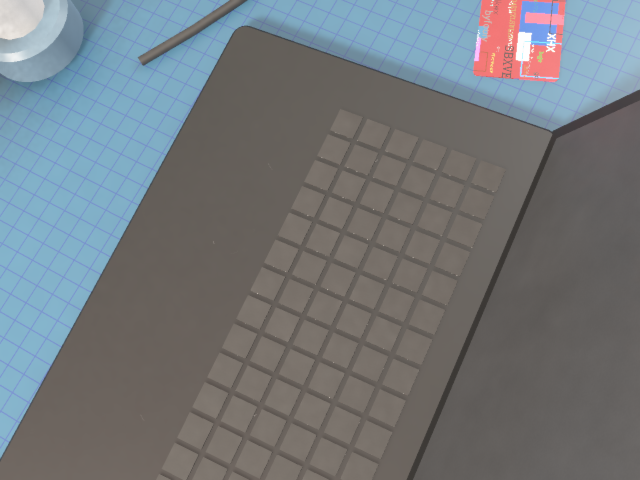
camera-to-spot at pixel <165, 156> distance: 540 mm.
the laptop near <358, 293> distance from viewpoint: 492 mm.
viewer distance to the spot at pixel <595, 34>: 539 mm.
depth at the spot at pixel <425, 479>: 434 mm.
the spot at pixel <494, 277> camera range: 482 mm.
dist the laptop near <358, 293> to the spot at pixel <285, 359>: 58 mm.
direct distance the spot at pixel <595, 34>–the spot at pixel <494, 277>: 182 mm.
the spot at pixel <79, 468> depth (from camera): 482 mm.
